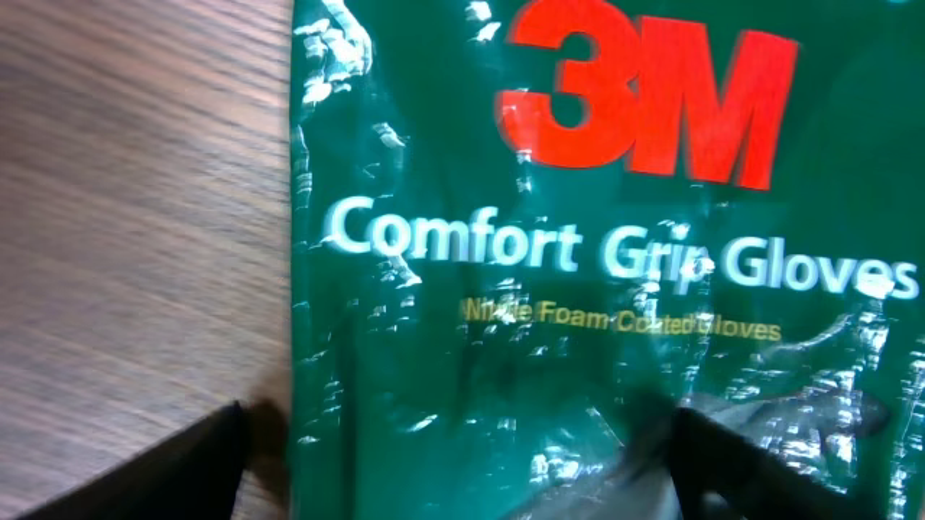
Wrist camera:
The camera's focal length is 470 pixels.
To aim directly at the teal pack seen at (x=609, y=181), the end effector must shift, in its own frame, up.
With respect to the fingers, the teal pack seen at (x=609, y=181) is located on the right.
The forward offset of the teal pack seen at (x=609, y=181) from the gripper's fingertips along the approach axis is 0.018 m.
